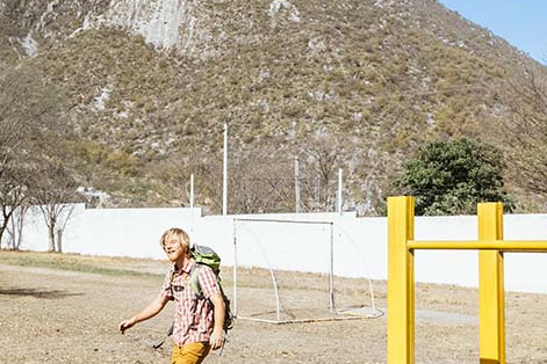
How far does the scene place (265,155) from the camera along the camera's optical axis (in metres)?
49.9

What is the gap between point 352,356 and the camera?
1136 cm

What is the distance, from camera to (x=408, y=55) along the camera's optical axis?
2401 inches

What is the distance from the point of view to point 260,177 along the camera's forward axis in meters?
47.3

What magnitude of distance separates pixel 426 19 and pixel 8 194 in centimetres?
3800

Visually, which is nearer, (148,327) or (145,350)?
(145,350)

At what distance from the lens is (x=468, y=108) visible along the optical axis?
2122 inches

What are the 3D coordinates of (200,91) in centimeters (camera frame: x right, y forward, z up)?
(-517, 6205, 636)

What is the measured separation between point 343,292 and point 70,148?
25.4 m

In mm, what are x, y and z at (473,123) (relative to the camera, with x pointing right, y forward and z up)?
(10872, 51753, 3218)

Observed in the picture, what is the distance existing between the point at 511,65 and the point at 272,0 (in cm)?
1846

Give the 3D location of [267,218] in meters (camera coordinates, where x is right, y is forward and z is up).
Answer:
(-0.15, 19.49, -0.80)

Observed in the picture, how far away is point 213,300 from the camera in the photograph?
598cm

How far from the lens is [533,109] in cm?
3144

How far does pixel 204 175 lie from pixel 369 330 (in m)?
37.8

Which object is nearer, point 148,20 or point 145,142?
point 145,142

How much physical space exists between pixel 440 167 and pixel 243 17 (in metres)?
31.2

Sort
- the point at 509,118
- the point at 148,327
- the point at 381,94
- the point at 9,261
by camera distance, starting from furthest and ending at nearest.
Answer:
1. the point at 381,94
2. the point at 509,118
3. the point at 9,261
4. the point at 148,327

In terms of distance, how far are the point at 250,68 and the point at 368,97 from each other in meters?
9.68

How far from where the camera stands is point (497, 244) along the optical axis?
5.29 metres

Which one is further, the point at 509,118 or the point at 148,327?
the point at 509,118

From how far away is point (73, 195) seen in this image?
4313 cm

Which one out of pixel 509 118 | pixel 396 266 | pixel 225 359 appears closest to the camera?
pixel 396 266
